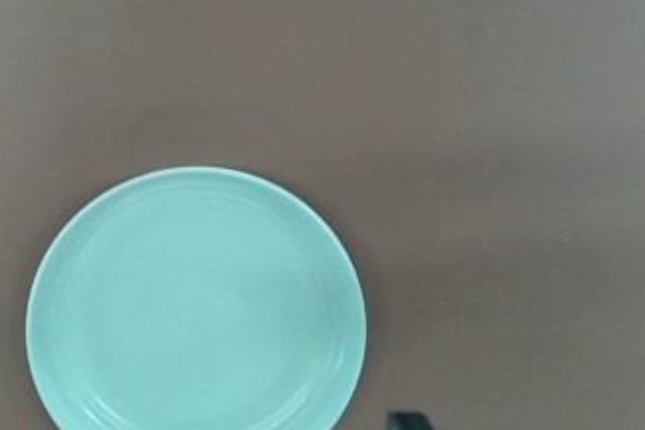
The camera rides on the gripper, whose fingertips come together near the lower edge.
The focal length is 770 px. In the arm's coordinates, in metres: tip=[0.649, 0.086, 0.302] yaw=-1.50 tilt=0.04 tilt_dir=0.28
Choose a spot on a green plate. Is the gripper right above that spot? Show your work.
Green plate: pixel (198, 329)
Spot straight below the gripper: (199, 208)
Gap right in the picture ≈ -0.002 m
Gap up in the picture ≈ -0.075 m
Picture right, in the arm's axes = (cos(yaw), sin(yaw)) = (cos(-1.50), sin(-1.50)) = (0.071, -0.997)
Picture up, in the arm's axes = (-sin(yaw), cos(yaw)) = (0.997, 0.071)
Move = gap right × picture right + gap up × picture up = -0.002 × (0.071, -0.997) + (-0.075) × (0.997, 0.071) = (-0.075, -0.003) m
Target = tip + move = (0.649, 0.086) + (-0.075, -0.003) = (0.574, 0.083) m
Length of the move = √((-0.075)² + (-0.003)²) = 0.075 m
Lined up (within 0.02 m)? 0.075 ≥ 0.02, so no
